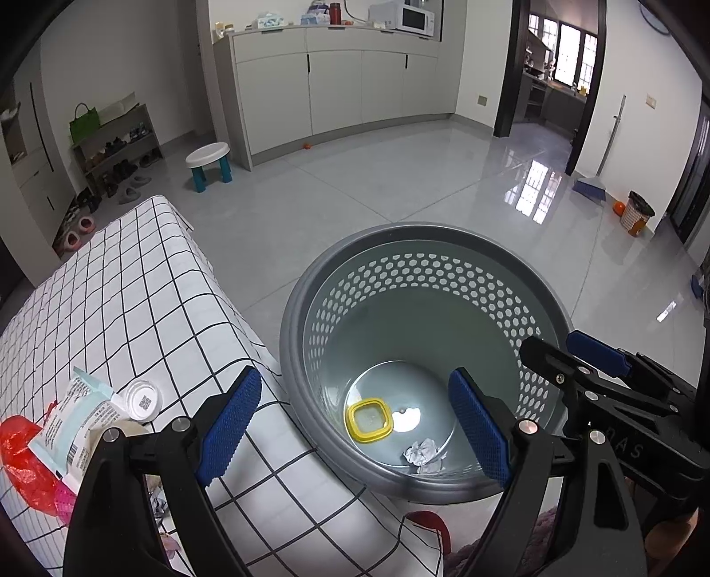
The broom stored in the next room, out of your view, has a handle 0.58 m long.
**Please report the distance between the lens and the small white cap at <143, 398>. In m, please. Digits only.**
0.175

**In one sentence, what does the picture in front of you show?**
A two-jawed gripper with blue pads is held over a table with a checked cloth and a grey basket containing a few items, in a room with a shiny tiled floor and pale cabinets.

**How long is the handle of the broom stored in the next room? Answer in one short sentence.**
The broom's handle is 0.58 m long.

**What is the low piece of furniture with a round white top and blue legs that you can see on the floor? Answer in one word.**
Stool

**Given the grey perforated basket at <426, 274> and the spot at <387, 94>, return the one farther from the camera.**
spot at <387, 94>

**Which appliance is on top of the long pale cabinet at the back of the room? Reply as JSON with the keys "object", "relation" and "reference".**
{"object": "microwave", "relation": "on", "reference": "long pale cabinet"}

